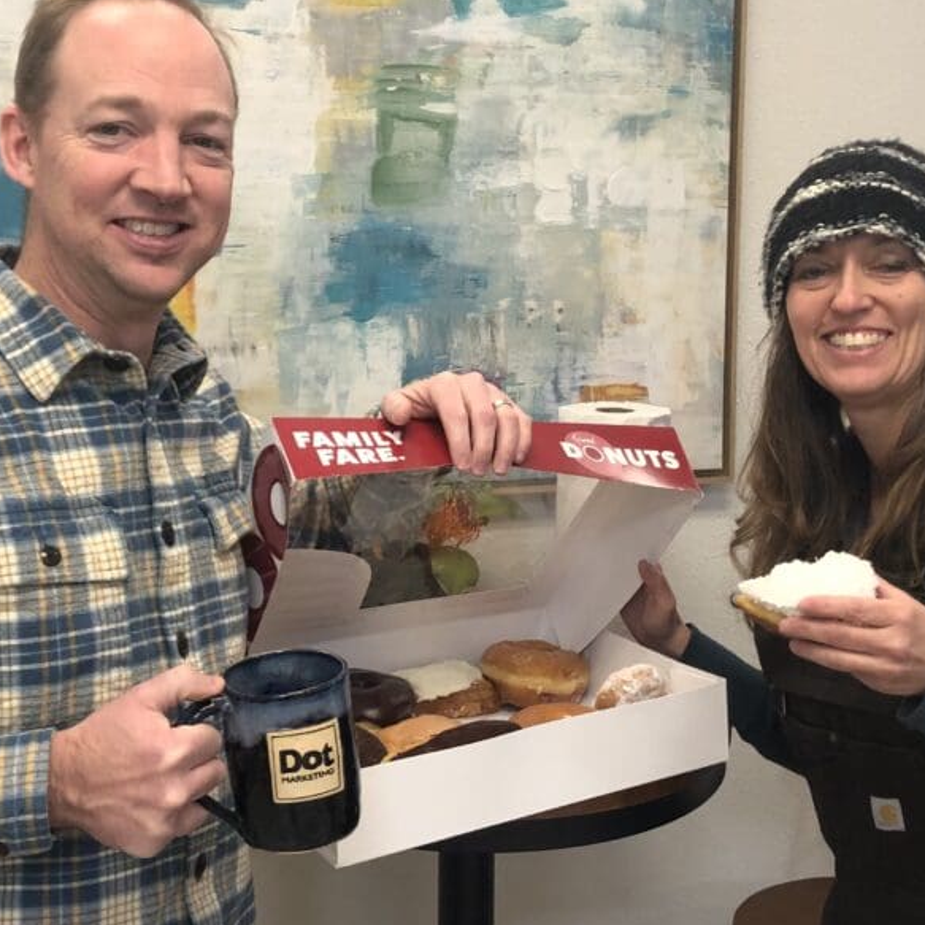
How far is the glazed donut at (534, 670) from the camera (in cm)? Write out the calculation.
Endpoints: (483, 676), (588, 664)
Actual size ≈ 12.9 cm
Apparent size = √((588 - 483)² + (676 - 664)²) = 106 px
Focal length ≈ 1130 px
Depth = focal length × actual size / apparent size = 1130 × 12.9 / 106 = 137.5 cm
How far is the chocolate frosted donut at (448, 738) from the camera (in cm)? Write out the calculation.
Endpoints: (393, 758), (518, 726)
Actual size ≈ 13.5 cm
Apparent size = √((518 - 393)² + (758 - 726)²) = 129 px
Depth = focal length × actual size / apparent size = 1130 × 13.5 / 129 = 118.3 cm
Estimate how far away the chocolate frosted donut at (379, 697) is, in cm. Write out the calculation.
Endpoints: (350, 697), (417, 697)
Actual size ≈ 7.6 cm
Apparent size = 417 - 350 = 67 px
Depth = focal length × actual size / apparent size = 1130 × 7.6 / 67 = 128.2 cm
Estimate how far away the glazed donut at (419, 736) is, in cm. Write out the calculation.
Endpoints: (383, 749), (457, 720)
Actual size ≈ 8.6 cm
Apparent size = √((457 - 383)² + (749 - 720)²) = 79 px
Depth = focal length × actual size / apparent size = 1130 × 8.6 / 79 = 123.0 cm
